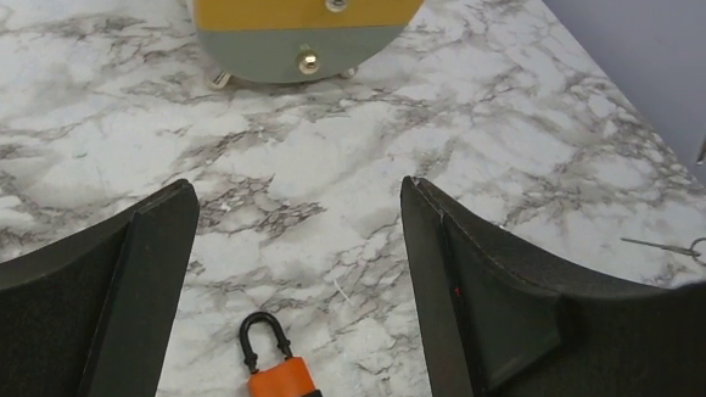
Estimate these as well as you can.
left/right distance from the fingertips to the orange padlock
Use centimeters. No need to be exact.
For the orange padlock: 2 cm left.

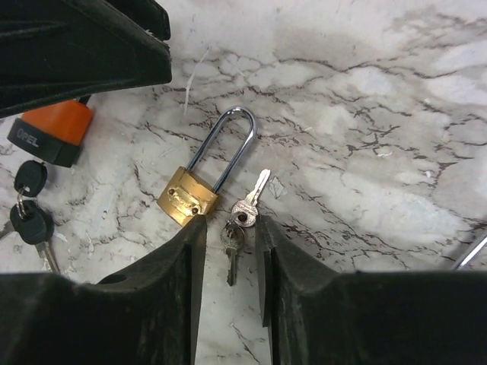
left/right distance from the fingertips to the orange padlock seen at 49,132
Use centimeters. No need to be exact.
For the orange padlock seen at 49,132: 11 cm left.

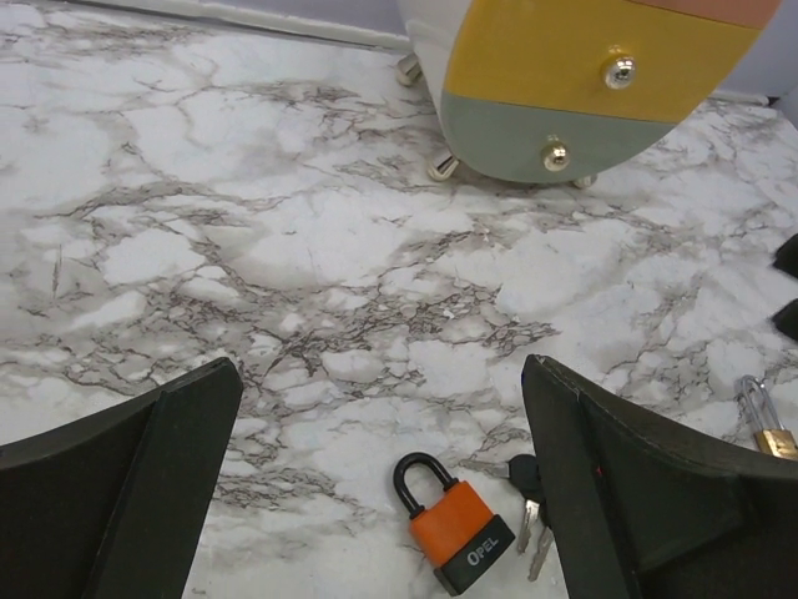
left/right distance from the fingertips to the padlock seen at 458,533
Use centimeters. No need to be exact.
For the padlock seen at 458,533: 4 cm right.

